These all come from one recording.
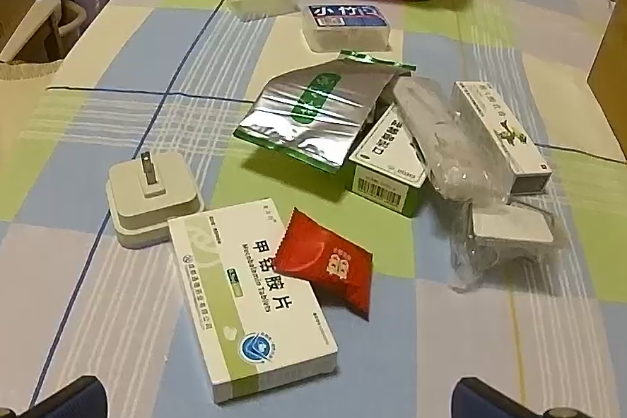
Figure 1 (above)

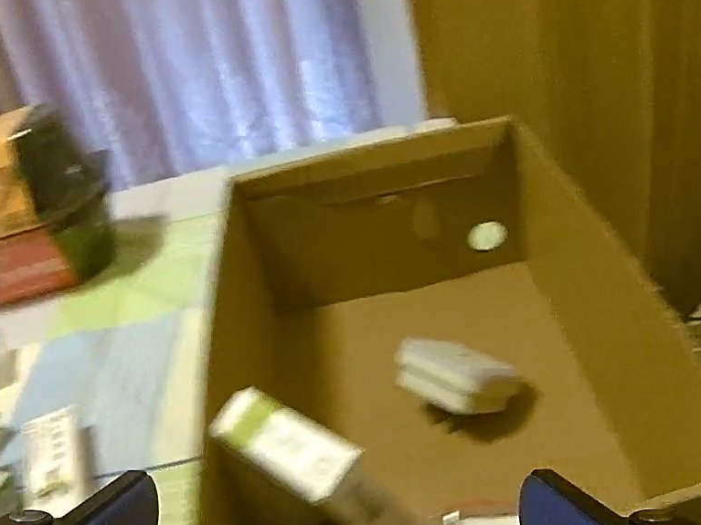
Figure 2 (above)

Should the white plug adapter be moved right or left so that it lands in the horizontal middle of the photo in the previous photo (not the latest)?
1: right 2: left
1
